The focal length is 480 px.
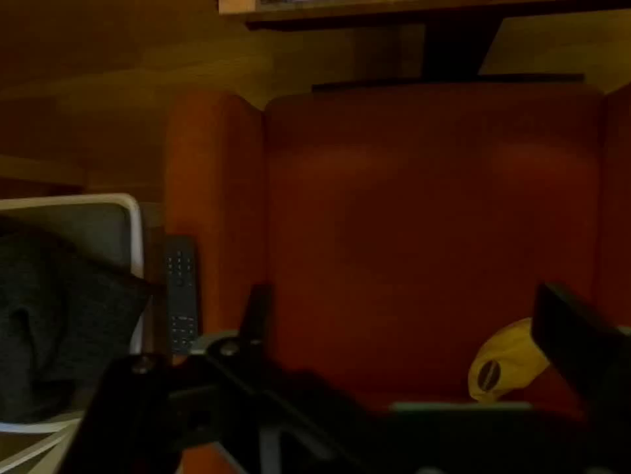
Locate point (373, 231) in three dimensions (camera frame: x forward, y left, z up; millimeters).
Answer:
(827, -100, 9)

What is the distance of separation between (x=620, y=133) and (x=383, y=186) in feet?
1.154

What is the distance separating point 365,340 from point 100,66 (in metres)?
1.157

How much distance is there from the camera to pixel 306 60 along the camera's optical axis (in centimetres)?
130.4

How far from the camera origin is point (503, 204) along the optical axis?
77.9cm

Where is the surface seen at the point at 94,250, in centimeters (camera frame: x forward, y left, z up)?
(92.6, 42.5, -2.6)

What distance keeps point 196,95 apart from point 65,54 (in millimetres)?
1040

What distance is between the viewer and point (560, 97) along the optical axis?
755 mm

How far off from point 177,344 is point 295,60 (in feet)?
2.956

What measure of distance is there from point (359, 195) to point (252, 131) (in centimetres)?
21.0

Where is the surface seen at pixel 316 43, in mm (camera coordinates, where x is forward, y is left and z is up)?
(1295, -2, 519)

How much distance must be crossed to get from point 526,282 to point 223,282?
48.4 centimetres

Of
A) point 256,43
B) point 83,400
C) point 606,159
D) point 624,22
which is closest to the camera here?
point 606,159

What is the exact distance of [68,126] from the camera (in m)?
1.470

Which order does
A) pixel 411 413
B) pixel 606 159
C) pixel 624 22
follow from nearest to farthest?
1. pixel 411 413
2. pixel 606 159
3. pixel 624 22

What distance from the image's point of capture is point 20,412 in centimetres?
84.7

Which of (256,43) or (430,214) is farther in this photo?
(256,43)

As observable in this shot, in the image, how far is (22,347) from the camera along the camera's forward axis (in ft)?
2.581

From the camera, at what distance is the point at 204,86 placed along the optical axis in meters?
1.371

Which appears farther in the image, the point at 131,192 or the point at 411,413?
the point at 131,192

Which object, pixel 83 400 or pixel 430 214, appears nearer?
pixel 430 214

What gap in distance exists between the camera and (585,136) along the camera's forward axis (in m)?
0.747

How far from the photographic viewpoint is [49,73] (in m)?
1.473
